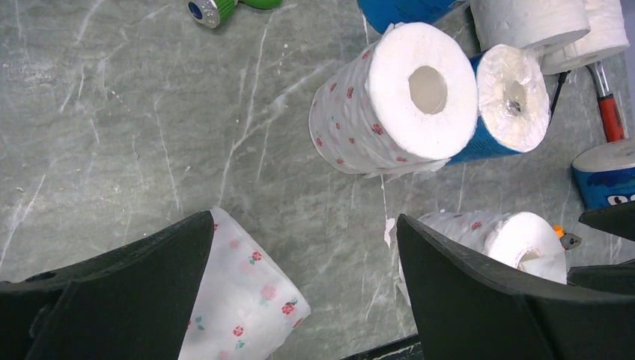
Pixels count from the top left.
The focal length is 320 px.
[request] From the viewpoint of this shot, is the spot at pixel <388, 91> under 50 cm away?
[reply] yes
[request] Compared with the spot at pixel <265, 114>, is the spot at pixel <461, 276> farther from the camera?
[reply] no
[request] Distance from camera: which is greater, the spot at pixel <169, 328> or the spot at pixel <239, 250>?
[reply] the spot at pixel <239, 250>
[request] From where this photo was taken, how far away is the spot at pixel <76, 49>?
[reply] 25.3 cm
